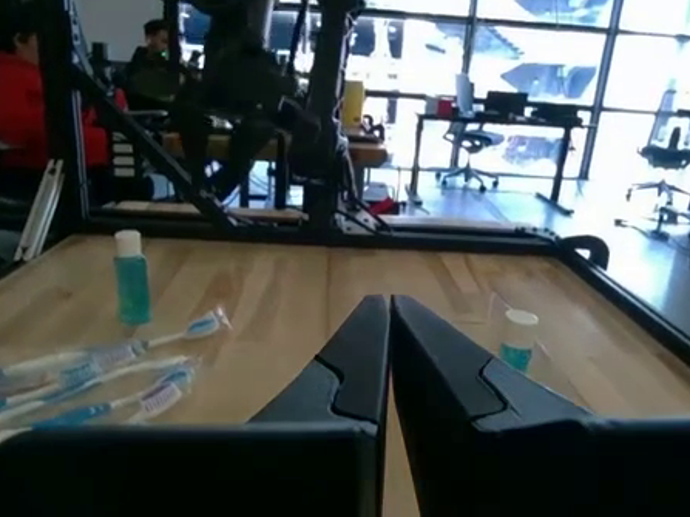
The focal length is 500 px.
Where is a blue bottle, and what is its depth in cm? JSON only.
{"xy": [130, 261], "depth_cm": 47.5}
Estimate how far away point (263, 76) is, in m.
0.46
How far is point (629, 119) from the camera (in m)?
4.21
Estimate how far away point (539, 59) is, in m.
4.29
